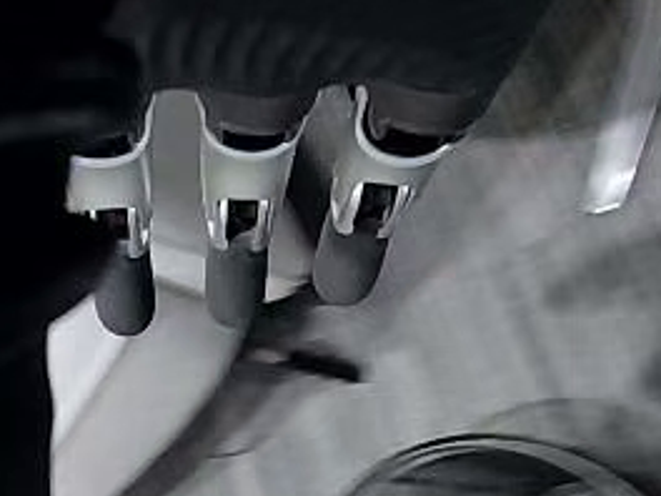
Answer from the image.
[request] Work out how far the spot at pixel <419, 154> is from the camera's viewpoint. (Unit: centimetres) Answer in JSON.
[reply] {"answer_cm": 13.5}
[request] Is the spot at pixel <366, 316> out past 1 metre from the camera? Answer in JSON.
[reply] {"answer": false}
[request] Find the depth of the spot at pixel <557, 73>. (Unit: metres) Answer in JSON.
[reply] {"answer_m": 0.701}
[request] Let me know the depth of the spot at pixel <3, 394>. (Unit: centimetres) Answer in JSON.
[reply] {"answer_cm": 5.7}
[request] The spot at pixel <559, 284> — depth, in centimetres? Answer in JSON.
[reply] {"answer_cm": 65.4}
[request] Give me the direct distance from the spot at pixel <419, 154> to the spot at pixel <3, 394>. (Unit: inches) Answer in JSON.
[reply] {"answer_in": 3.6}
